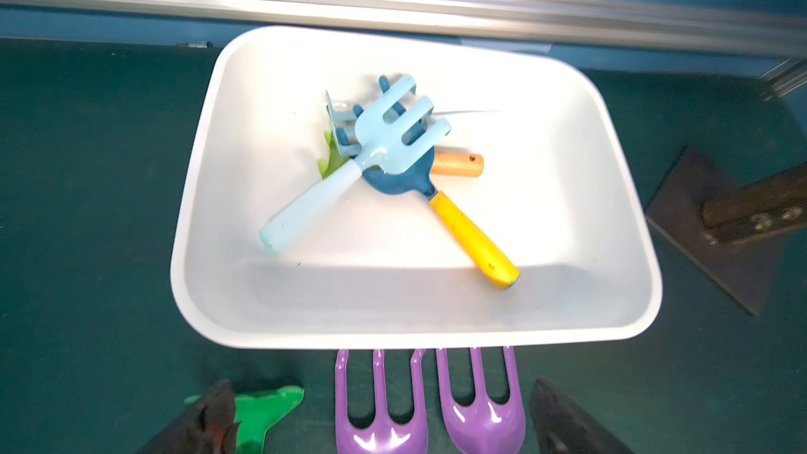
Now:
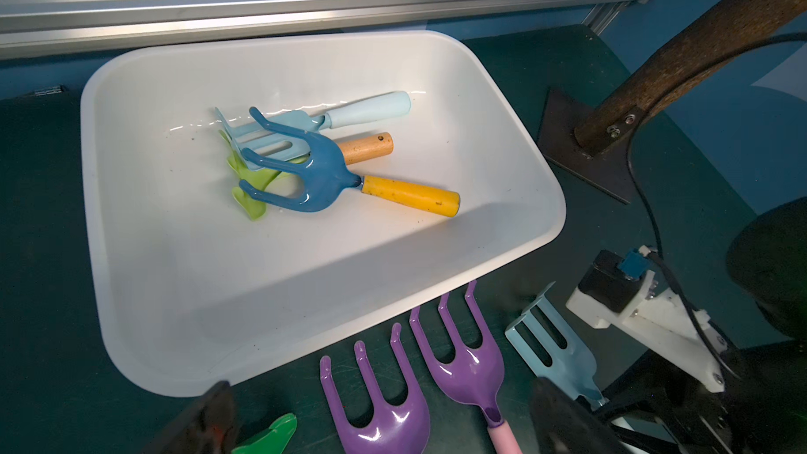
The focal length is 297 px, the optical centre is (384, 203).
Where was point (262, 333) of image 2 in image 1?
[299, 303]
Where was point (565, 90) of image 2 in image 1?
[707, 155]
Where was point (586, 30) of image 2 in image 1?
[764, 87]
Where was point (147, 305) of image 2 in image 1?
[218, 246]
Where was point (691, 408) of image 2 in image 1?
moved
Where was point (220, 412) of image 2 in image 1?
on the gripper
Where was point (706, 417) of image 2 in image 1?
moved
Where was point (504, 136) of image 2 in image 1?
[604, 192]
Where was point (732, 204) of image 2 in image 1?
out of view
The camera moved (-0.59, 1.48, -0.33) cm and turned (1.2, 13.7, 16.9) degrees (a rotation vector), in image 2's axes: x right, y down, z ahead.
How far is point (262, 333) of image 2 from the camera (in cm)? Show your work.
Match in image 1: (299, 303)
Lens distortion: small, but non-square pixels can throw off triangulation
Depth by eye ~ 22.9 cm
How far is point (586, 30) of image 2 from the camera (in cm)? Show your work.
Match in image 1: (764, 87)
Lens distortion: small, but non-square pixels can throw off triangulation
Depth by eye ~ 55.7 cm
